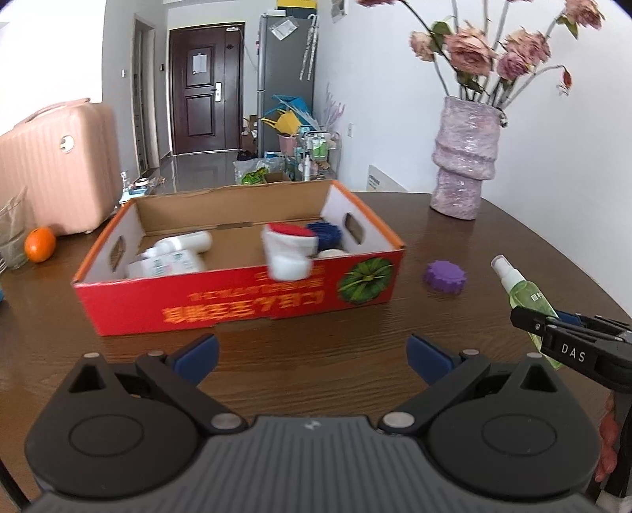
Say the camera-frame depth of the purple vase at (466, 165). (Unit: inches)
About 19.0 inches.
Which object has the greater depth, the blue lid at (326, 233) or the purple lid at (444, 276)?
The blue lid is further away.
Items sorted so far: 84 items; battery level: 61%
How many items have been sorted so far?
So far, 84 items have been sorted.
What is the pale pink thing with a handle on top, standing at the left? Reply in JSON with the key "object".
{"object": "suitcase"}
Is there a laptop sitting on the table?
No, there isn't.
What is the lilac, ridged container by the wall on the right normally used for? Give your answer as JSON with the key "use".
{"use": "holding flowers"}
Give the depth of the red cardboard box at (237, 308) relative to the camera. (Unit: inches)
It's roughly 10.7 inches from the lens.
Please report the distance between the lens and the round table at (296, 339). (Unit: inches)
Looks like 10.8 inches.
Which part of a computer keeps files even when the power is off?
The storage drive
